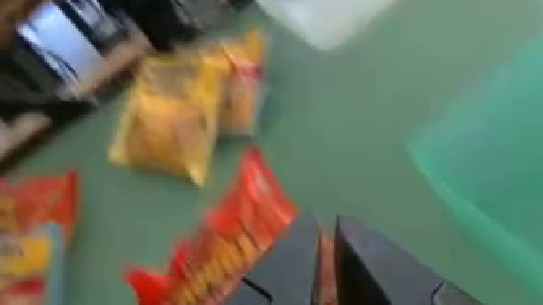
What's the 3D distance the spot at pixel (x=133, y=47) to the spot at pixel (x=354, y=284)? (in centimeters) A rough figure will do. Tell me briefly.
It's about 73 cm.
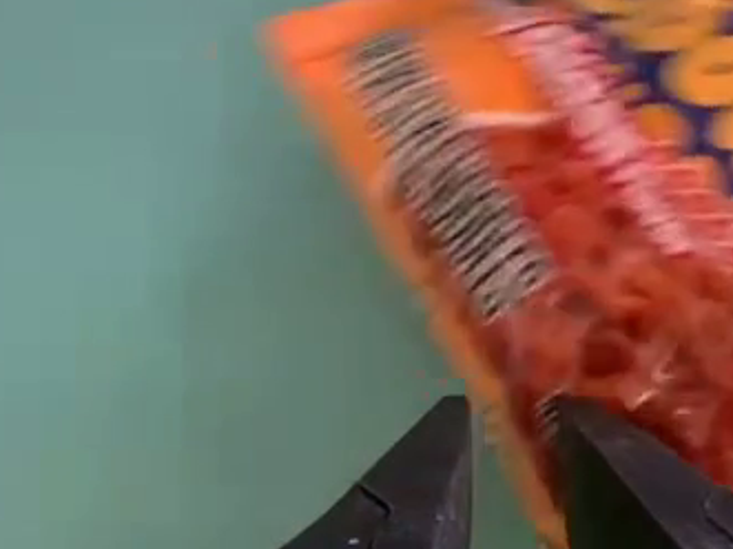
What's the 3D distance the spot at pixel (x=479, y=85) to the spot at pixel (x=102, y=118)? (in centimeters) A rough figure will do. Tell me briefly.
It's about 10 cm.
